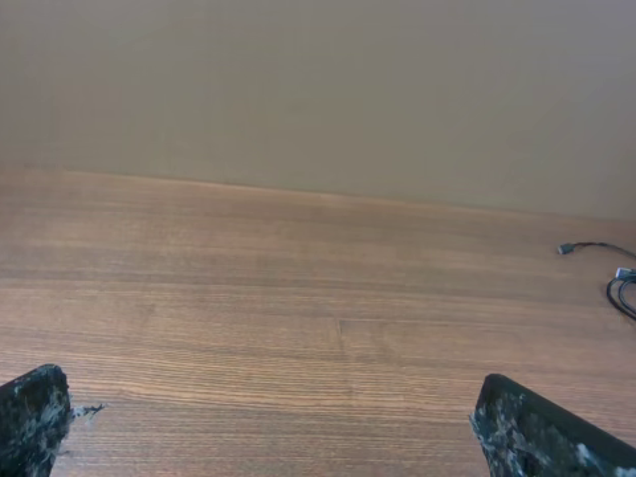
Given the point at (86, 113) and the point at (498, 321), return the one farther from the camera.
Answer:
the point at (86, 113)
So which is further, the point at (236, 198) or the point at (138, 217)?
Answer:
the point at (236, 198)
How far back from the lens is the point at (302, 235)? (Unit: centimeters)
Answer:
~51.3 centimeters
I want to know how far the point at (129, 147) is from the camera. (Unit: centimeters)
Answer:
~57.4 centimeters
What depth would a depth sensor at the camera report for the point at (594, 85)? (Unit: centimeters)
Answer:
~59.5 centimeters
What's the length of the vector from the point at (236, 198) to the point at (594, 85)? (Unit: centimeters)
Answer:
~49.5 centimeters
